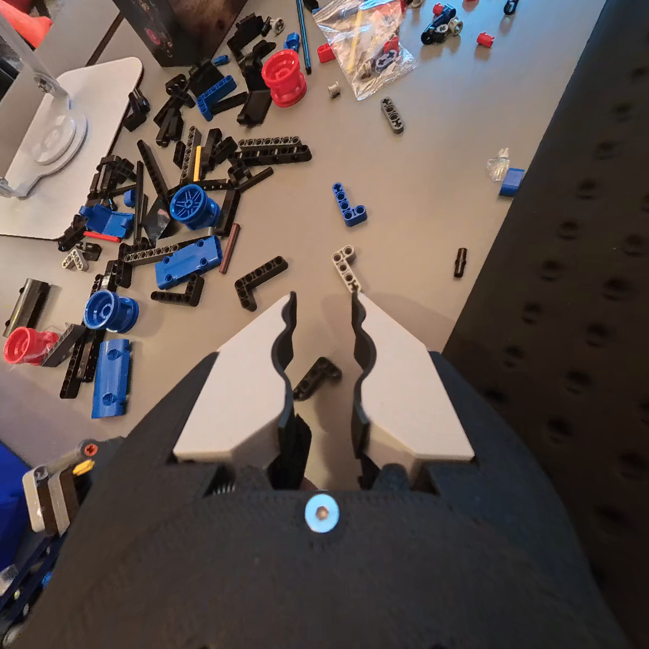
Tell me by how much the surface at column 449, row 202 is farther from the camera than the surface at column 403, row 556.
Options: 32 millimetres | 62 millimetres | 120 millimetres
120 millimetres
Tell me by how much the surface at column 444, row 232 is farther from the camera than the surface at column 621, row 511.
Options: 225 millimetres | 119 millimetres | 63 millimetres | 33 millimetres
63 millimetres
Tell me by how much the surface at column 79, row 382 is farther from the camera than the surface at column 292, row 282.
32 millimetres
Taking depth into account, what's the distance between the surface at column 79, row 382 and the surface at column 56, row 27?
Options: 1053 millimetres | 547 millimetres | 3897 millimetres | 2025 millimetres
547 millimetres
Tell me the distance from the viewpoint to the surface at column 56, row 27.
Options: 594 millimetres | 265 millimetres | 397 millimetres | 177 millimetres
397 millimetres
